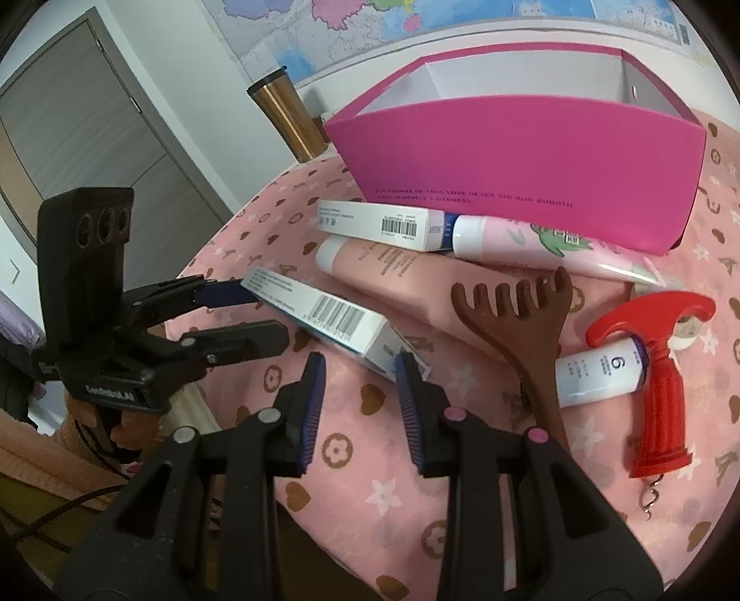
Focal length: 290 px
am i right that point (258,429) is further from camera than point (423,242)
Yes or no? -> No.
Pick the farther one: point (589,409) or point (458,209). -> point (458,209)
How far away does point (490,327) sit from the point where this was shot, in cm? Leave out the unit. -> 11.3
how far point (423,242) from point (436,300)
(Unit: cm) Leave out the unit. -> 3.5
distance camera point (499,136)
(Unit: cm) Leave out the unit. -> 14.0
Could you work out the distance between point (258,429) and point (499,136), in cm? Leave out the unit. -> 18.8
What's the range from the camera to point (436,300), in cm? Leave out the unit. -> 16.4
